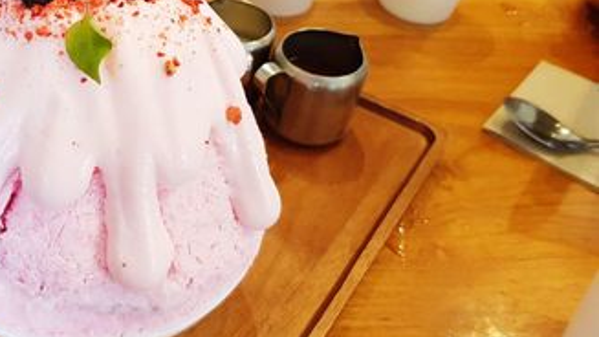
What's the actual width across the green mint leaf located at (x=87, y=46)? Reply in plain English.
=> About 0.014 m across.
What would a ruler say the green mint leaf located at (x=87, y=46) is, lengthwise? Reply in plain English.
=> 0.022 m.
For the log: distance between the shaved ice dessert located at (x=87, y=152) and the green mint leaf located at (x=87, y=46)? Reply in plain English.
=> Approximately 0.039 m.
